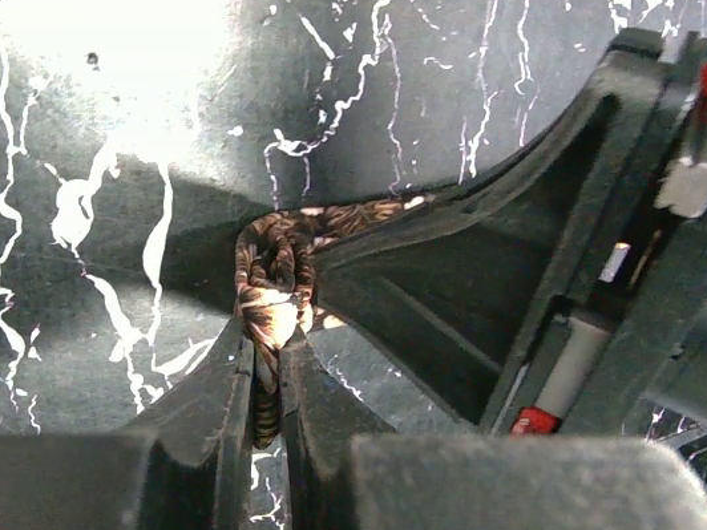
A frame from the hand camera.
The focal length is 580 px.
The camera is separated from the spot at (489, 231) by 144 mm.
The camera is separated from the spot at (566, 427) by 143 mm.
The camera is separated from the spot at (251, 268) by 138 mm.
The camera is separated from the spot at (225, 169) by 185 mm.
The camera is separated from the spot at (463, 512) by 32 mm.
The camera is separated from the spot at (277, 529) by 249 mm.
